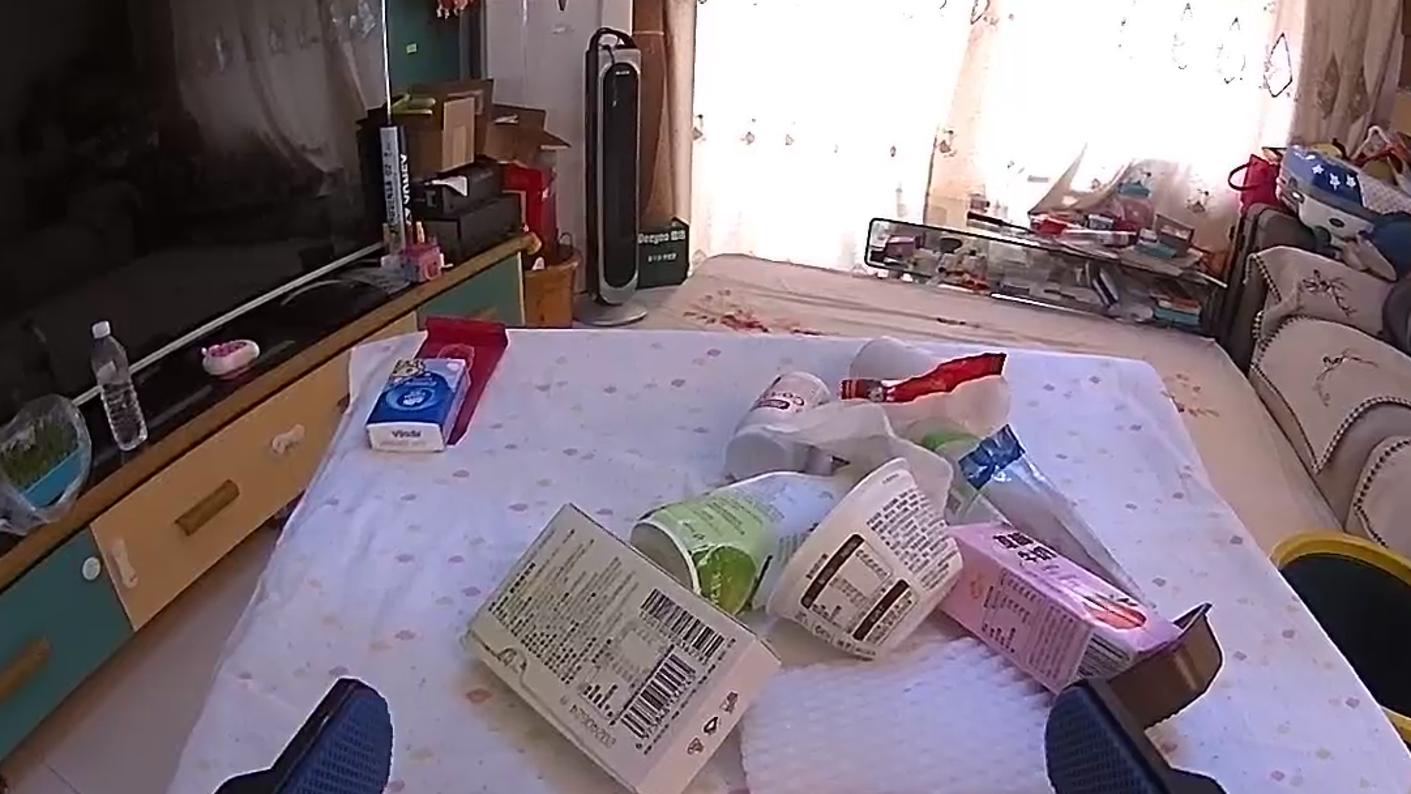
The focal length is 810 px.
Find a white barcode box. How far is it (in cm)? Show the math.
Pixel: (637, 669)
Edge pixels: (559, 730), (675, 581)
Size in the image = √((675 − 559)² + (730 − 581)²) = 189 px
Physical size ≈ 7.4 cm
Depth = focal length × physical size / size in the image = 810 × 7.4 / 189 = 31.7 cm
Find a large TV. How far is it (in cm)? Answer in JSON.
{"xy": [129, 144], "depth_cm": 119.3}
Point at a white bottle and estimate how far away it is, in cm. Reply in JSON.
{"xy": [108, 362], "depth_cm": 107.9}
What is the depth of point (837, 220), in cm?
292.5
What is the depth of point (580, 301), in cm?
265.1
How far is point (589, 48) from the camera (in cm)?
225.8
